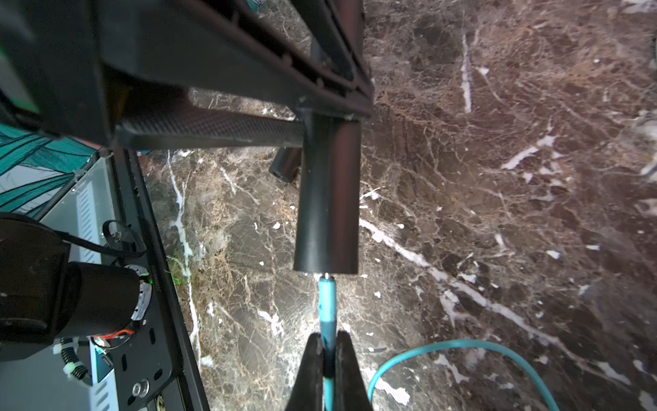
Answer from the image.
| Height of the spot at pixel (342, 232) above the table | 4.3 inches. |
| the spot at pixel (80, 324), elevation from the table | 2.1 inches. |
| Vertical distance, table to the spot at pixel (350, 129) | 4.5 inches. |
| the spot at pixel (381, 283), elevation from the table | 0.0 inches. |
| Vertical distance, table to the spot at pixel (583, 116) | 0.0 inches. |
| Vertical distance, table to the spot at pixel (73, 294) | 2.7 inches. |
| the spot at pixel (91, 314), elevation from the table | 2.0 inches. |
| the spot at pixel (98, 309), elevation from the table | 1.9 inches. |
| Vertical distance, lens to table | 7.4 inches. |
